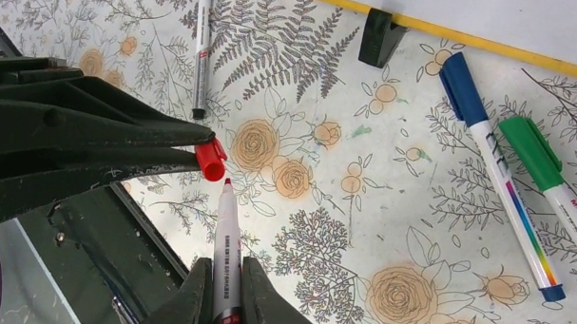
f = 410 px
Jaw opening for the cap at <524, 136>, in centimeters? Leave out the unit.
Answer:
1.6
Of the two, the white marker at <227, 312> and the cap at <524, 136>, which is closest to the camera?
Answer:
white marker
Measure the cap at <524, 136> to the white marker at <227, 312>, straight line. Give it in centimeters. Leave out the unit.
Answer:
19.5
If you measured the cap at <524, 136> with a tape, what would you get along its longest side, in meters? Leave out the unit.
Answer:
0.041
